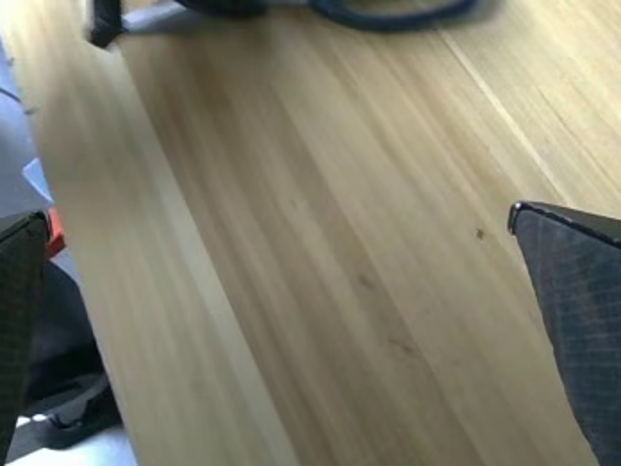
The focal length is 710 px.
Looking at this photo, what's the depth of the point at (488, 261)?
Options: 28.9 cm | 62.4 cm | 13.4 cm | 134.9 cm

28.9 cm

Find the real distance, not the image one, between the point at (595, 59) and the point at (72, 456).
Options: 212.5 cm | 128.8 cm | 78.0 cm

78.0 cm

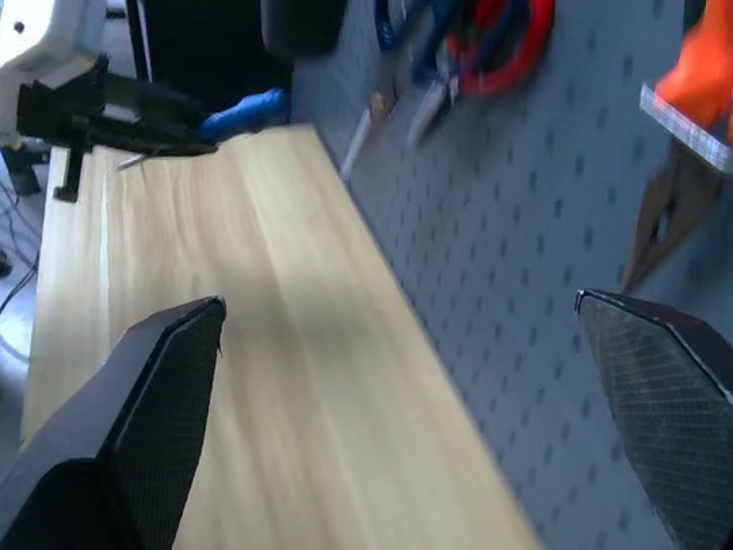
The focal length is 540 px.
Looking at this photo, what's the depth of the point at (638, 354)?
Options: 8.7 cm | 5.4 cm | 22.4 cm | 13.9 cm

8.7 cm

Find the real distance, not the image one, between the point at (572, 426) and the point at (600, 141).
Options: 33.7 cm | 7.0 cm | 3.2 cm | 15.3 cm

15.3 cm

